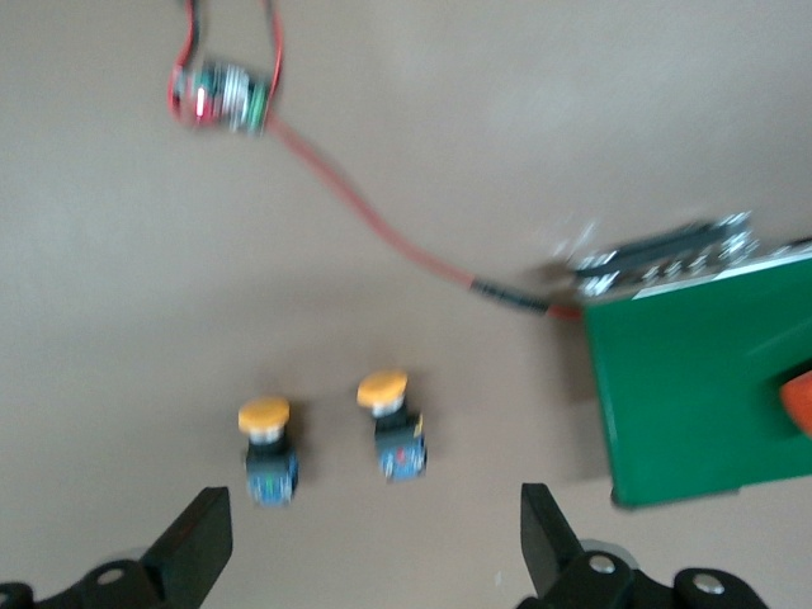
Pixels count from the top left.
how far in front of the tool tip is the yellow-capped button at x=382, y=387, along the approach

Roughly 0.208 m.

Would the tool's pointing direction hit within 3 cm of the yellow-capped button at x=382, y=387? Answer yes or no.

yes

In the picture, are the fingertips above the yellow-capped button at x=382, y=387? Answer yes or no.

No.

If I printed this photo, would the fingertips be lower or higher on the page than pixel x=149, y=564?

Higher.

